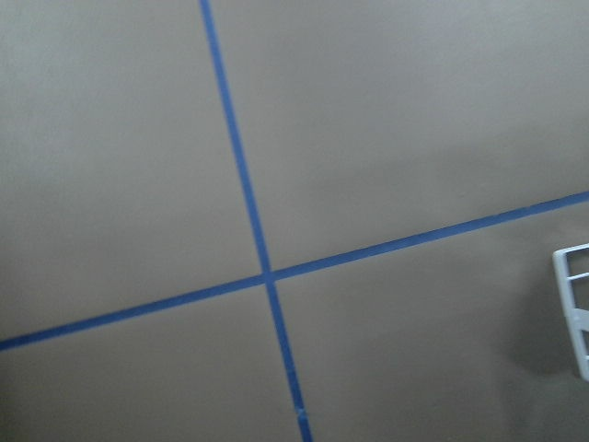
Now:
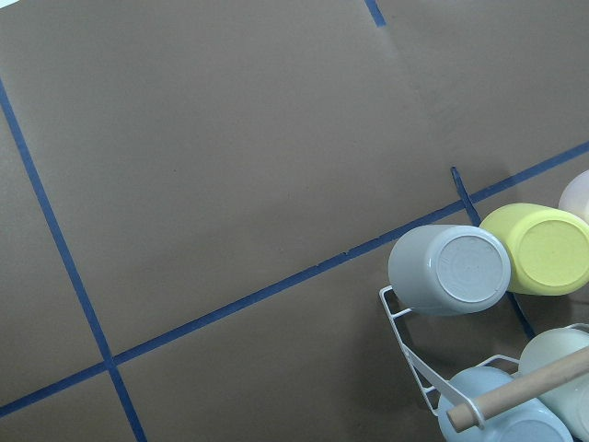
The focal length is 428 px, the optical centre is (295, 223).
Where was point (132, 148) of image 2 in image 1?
[324, 65]
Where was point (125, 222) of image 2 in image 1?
[306, 139]
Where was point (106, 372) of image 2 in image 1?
[263, 285]
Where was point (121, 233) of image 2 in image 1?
[301, 149]
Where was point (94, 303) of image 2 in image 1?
[262, 214]
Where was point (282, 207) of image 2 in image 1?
[469, 152]
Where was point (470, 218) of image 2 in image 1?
out of view
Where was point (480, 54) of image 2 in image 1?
out of view
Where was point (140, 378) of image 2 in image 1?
[297, 298]
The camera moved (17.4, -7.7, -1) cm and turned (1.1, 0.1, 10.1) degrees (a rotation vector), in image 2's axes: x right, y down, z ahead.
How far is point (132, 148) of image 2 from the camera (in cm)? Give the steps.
Same point in image 1: (324, 65)
Lens distortion: small
Corrected for the turn = (324, 65) rotated by (-1.1, -0.1, -10.1) degrees = (296, 72)
Disparity in x = 296 - 132 = 164 px
Pixels from centre = 296 - 295 = 1 px
Depth = (focal length * move right - pixels from centre * move ahead) / disparity = (428 * 17.4 - 1 * (-1)) / 164 = (7447.2 - (-1)) / 164 = 7448.2 / 164 = 45.4 cm
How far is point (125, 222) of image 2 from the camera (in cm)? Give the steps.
Same point in image 1: (306, 139)
Lens distortion: small
Corrected for the turn = (306, 139) rotated by (-1.1, -0.1, -10.1) degrees = (291, 147)
Disparity in x = 291 - 125 = 166 px
Pixels from centre = 291 - 295 = -4 px
Depth = (focal length * move right - pixels from centre * move ahead) / disparity = (428 * 17.4 - (-4) * (-1)) / 166 = (7447.2 - 4) / 166 = 7443.2 / 166 = 44.8 cm
